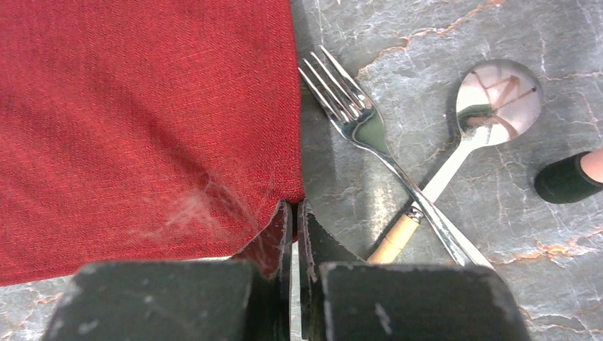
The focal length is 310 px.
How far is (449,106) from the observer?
160 mm

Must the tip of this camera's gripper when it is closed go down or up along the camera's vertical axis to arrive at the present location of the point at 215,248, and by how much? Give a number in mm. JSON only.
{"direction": "down", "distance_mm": 28}

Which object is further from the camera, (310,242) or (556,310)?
(556,310)

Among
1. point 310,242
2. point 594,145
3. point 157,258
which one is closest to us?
point 310,242

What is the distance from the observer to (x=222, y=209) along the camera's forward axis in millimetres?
176

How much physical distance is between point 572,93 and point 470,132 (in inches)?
2.26

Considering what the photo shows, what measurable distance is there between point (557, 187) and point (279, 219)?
0.417 ft

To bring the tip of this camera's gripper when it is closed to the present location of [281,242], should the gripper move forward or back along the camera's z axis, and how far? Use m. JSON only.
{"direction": "back", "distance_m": 0.058}

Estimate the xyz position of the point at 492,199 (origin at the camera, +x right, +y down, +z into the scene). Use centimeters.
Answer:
(9.9, 1.5, 15.7)

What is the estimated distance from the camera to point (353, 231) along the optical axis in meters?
0.167

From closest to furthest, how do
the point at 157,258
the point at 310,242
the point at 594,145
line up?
1. the point at 310,242
2. the point at 594,145
3. the point at 157,258

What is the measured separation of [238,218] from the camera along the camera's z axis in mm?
175

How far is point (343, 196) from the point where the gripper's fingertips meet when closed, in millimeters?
31

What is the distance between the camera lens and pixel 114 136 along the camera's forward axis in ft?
0.598

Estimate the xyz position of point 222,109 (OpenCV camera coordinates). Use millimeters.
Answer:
(-44, -35, 176)

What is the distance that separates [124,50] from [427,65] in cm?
17.3

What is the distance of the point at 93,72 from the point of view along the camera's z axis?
0.184 meters

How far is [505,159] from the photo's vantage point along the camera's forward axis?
0.156 meters

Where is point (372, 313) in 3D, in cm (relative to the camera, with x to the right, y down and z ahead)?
(0.7, 1.4, 3.1)

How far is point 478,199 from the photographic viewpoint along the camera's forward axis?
15.8 cm

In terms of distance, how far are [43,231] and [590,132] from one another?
0.311 metres

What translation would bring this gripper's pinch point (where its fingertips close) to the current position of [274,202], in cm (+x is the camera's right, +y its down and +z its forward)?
(-1.2, 0.0, 1.4)

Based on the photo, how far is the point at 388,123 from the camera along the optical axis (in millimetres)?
164

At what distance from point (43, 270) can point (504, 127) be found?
0.899 feet

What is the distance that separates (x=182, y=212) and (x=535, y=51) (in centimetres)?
20.8

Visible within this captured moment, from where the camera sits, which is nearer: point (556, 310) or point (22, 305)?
point (556, 310)
